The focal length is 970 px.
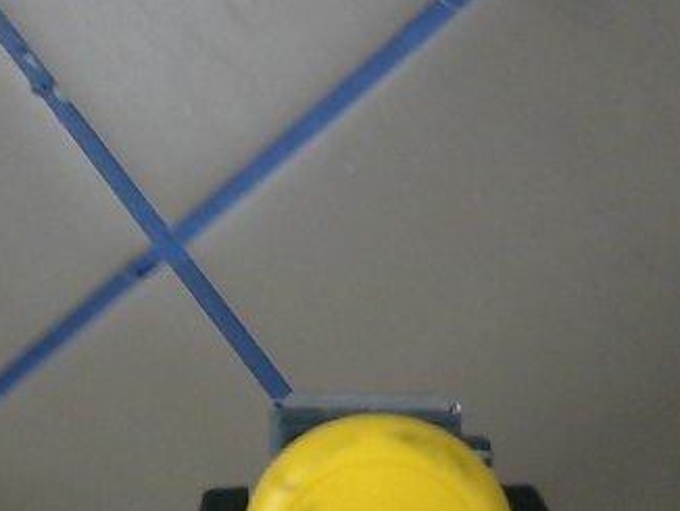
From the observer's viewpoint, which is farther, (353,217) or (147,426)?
(147,426)

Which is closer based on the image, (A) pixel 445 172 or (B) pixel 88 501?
(A) pixel 445 172

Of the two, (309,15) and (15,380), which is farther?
(15,380)

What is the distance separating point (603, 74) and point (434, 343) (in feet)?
0.40

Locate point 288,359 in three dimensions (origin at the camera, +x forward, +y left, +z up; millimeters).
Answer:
(409, 22, -44)

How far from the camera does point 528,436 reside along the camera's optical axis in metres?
0.39

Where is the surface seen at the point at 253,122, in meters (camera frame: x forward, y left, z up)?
(0.396, 0.036, 0.055)

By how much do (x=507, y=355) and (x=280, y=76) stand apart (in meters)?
0.14

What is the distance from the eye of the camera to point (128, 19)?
1.329 feet

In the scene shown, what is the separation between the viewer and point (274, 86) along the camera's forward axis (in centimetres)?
39.1

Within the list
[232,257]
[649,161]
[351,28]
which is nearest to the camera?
[649,161]

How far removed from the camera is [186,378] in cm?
42.4

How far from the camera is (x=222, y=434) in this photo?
42.3 cm

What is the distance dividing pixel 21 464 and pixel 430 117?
0.828 ft

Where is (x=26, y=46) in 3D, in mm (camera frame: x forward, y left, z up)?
(422, 140, 93)

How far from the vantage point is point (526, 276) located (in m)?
0.38

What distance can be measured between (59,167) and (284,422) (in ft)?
0.85

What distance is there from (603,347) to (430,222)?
0.08 meters

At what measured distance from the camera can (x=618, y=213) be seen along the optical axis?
1.186ft

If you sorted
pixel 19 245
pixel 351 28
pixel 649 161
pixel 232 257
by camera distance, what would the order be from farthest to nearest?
pixel 19 245, pixel 232 257, pixel 351 28, pixel 649 161

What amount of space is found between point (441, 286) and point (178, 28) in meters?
0.15

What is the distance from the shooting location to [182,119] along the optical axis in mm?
406

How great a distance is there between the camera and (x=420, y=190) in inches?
15.01
